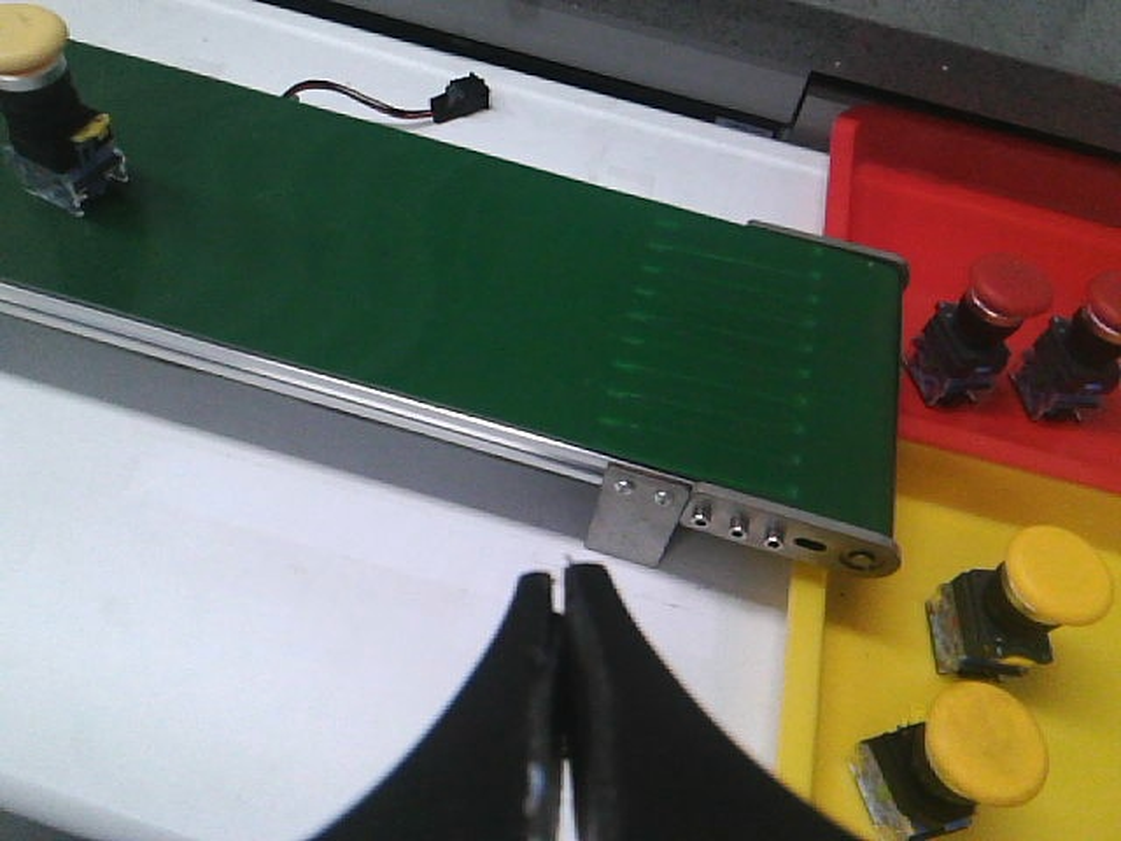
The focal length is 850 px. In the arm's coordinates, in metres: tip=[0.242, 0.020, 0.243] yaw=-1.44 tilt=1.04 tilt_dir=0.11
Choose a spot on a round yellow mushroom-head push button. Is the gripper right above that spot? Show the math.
Round yellow mushroom-head push button: pixel (32, 34)
Spot straight below the gripper: below the image
Gap right in the image ≈ -0.189 m
Gap up in the image ≈ 0.260 m
Image right, in the arm's axes = (cos(yaw), sin(yaw)) = (cos(-1.44), sin(-1.44)) = (0.130, -0.991)
Image up, in the arm's axes = (-sin(yaw), cos(yaw)) = (0.991, 0.130)
Move = gap right × image right + gap up × image up = -0.189 × (0.130, -0.991) + 0.260 × (0.991, 0.130) = (0.233, 0.221) m
New position = tip + move = (0.242, 0.020) + (0.233, 0.221) = (0.475, 0.241) m
Distance to move = √(0.233² + 0.221²) = 0.321 m
Lined up (within 0.02 m)? 0.321 ≥ 0.02, so no
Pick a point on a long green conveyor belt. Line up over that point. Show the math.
Long green conveyor belt: pixel (608, 325)
Spot straight below the gripper: below the image
Gap right in the image ≈ 0.028 m
Gap up in the image ≈ 0.210 m
Image right, in the arm's axes = (cos(yaw), sin(yaw)) = (cos(-1.44), sin(-1.44)) = (0.130, -0.991)
Image up, in the arm's axes = (-sin(yaw), cos(yaw)) = (0.991, 0.130)
Move = gap right × image right + gap up × image up = 0.028 × (0.130, -0.991) + 0.210 × (0.991, 0.130) = (0.212, 0.000) m
New position = tip + move = (0.242, 0.020) + (0.212, 0.000) = (0.454, 0.020) m
Distance to move = √(0.212² + 0.000²) = 0.212 m
Lined up before the move (within 0.02 m)? 0.212 ≥ 0.02, so no
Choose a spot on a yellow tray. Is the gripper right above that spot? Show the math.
Yellow tray: pixel (862, 678)
Spot straight below the gripper: below the image
Gap right in the image ≈ 0.133 m
Gap up in the image ≈ 0.086 m
Image right, in the arm's axes = (cos(yaw), sin(yaw)) = (cos(-1.44), sin(-1.44)) = (0.130, -0.991)
Image up, in the arm's axes = (-sin(yaw), cos(yaw)) = (0.991, 0.130)
Move = gap right × image right + gap up × image up = 0.133 × (0.130, -0.991) + 0.086 × (0.991, 0.130) = (0.103, -0.121) m
New position = tip + move = (0.242, 0.020) + (0.103, -0.121) = (0.345, -0.101) m
Distance to move = √(0.103² + (-0.121)²) = 0.159 m
Lined up (within 0.02 m)? 0.159 ≥ 0.02, so no
